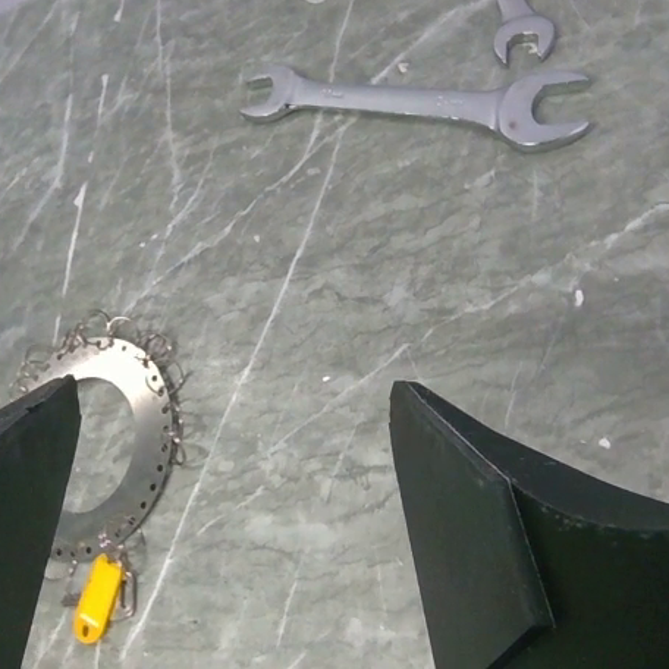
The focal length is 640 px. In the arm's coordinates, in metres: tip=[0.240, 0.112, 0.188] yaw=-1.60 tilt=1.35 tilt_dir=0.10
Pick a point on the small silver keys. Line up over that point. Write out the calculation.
Small silver keys: at (138, 382)
Where the gripper would land: (441, 503)
Gap right in the picture ~ -0.178 m
Gap up in the picture ~ 0.086 m
Picture right, in the arm's axes = (cos(yaw), sin(yaw)) = (cos(-1.60), sin(-1.60)) = (-0.029, -1.000)
Picture up, in the arm's axes = (-sin(yaw), cos(yaw)) = (1.000, -0.029)
Move = gap right * picture right + gap up * picture up = -0.178 * (-0.029, -1.000) + 0.086 * (1.000, -0.029) = (0.091, 0.176) m
Target = tip + move = (0.240, 0.112) + (0.091, 0.176) = (0.331, 0.288) m
Length of the move = sqrt(0.091**2 + 0.176**2) = 0.198 m
Already lined up (within 0.02 m)? 0.198 >= 0.02, so no
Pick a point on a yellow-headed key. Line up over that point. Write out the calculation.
Yellow-headed key: at (94, 599)
Where the gripper would land: (441, 503)
Gap right in the picture ~ -0.194 m
Gap up in the picture ~ -0.039 m
Picture right, in the arm's axes = (cos(yaw), sin(yaw)) = (cos(-1.60), sin(-1.60)) = (-0.029, -1.000)
Picture up, in the arm's axes = (-sin(yaw), cos(yaw)) = (1.000, -0.029)
Move = gap right * picture right + gap up * picture up = -0.194 * (-0.029, -1.000) + (-0.039) * (1.000, -0.029) = (-0.033, 0.195) m
Target = tip + move = (0.240, 0.112) + (-0.033, 0.195) = (0.207, 0.307) m
Length of the move = sqrt((-0.033)**2 + 0.195**2) = 0.198 m
Already lined up (within 0.02 m)? 0.198 >= 0.02, so no
